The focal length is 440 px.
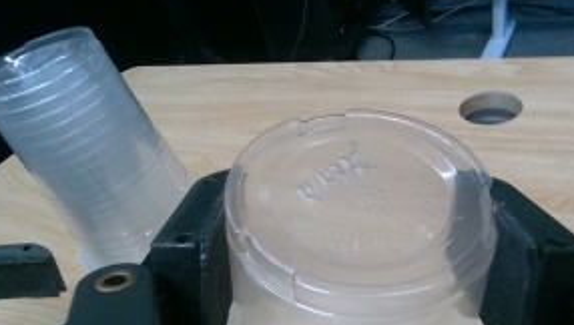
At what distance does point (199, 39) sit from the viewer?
64.35 inches

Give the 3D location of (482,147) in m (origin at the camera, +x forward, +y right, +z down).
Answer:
(0.329, 0.150, -0.011)

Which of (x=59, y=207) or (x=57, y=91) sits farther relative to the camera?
(x=59, y=207)

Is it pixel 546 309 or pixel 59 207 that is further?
pixel 59 207

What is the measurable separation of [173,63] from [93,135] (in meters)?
1.534

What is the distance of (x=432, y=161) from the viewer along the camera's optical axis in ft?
0.296

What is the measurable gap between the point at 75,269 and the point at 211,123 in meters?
0.204

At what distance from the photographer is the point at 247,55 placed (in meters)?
1.629

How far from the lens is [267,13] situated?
1.507 metres

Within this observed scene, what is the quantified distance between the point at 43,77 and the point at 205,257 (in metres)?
0.123

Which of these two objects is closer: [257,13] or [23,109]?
[23,109]

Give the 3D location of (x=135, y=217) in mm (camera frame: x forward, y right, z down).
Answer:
(193, -66, 24)

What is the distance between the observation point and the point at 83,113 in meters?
0.168

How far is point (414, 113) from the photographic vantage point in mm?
391

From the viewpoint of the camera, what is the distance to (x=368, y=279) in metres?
0.072

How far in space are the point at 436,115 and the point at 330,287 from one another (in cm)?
33.9

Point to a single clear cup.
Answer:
(360, 193)

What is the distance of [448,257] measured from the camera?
7.4 cm
